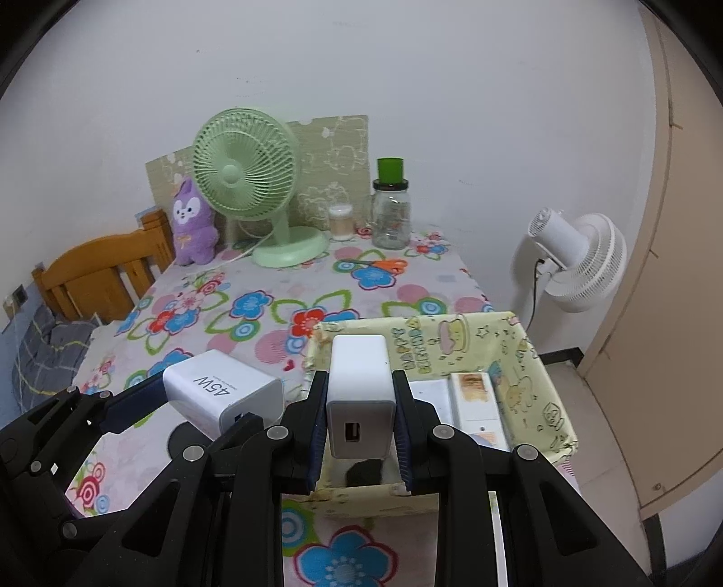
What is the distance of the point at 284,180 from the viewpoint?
41.3 cm

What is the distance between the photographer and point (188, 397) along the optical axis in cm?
11.3

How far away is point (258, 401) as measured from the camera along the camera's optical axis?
12.6 cm

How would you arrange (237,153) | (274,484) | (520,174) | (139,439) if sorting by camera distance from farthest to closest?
(520,174) > (237,153) > (139,439) > (274,484)

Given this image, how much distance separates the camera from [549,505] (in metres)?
0.05

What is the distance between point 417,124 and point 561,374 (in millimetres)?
1289

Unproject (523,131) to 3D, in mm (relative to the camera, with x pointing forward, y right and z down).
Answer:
(515, 422, -458)

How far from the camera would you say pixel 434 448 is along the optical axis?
2.87 inches

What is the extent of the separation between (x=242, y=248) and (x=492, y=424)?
64.6 cm

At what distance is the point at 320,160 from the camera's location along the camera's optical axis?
57.9 cm

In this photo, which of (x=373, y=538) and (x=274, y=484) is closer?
(x=274, y=484)

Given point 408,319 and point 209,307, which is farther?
point 209,307

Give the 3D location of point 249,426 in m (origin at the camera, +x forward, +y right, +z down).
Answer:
(0.112, -0.050, 0.053)

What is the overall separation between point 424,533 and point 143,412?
0.23 meters

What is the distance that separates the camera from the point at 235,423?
11.1cm

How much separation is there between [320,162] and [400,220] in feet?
0.80

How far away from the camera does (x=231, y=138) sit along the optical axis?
1.152 ft
